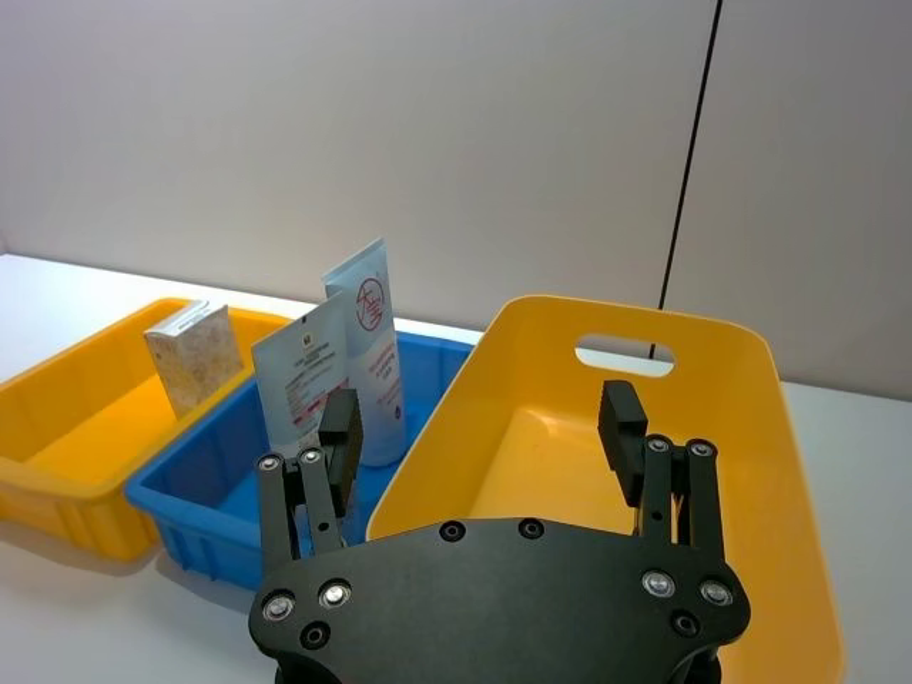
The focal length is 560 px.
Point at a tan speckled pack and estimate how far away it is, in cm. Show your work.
Position in the image: (194, 356)
Endpoints: (157, 371), (235, 340)
Span in pixels = sqrt((235 - 157)^2 + (371 - 340)^2) = 84 px
True span: about 6.6 cm
Depth = focal length * true span / span in pixels = 560 * 6.6 / 84 = 44.0 cm
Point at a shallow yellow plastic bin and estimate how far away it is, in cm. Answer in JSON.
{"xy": [71, 492], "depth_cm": 33.9}
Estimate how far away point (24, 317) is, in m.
0.674
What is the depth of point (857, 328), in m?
0.536
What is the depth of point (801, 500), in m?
0.272
